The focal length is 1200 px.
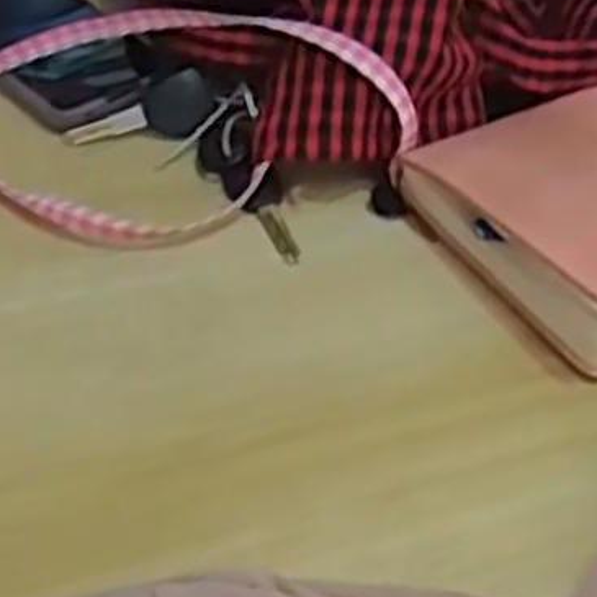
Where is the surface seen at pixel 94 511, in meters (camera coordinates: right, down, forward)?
(-0.077, 0.081, 0.456)

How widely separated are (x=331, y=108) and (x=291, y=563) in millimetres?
225

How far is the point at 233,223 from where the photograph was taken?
0.564m

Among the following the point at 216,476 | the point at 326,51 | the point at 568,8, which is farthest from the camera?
the point at 568,8

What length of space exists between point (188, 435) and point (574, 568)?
0.158 metres

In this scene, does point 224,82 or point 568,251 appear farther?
point 224,82

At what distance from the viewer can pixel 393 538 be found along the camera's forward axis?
45.5 cm

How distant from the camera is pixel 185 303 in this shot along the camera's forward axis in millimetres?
533

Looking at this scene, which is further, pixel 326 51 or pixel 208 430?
pixel 326 51

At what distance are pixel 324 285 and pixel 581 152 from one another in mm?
139

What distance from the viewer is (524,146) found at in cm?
57.7

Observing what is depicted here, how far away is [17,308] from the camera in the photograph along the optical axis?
0.520 m

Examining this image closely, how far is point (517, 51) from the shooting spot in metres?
0.603

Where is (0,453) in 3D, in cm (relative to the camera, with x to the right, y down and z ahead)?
(-11.6, 6.0, 46.8)

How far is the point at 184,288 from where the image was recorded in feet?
1.768

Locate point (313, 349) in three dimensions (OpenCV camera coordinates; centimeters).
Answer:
(0.6, 2.2, 52.0)

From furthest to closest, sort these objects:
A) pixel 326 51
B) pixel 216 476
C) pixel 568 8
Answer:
pixel 568 8 → pixel 326 51 → pixel 216 476

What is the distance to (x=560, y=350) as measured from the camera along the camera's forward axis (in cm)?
51.8

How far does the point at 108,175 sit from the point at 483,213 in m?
0.184

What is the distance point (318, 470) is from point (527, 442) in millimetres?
88

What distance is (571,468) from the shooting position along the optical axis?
48.0 cm

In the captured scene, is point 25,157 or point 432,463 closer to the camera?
point 432,463

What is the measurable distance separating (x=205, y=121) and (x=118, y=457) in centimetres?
19.9
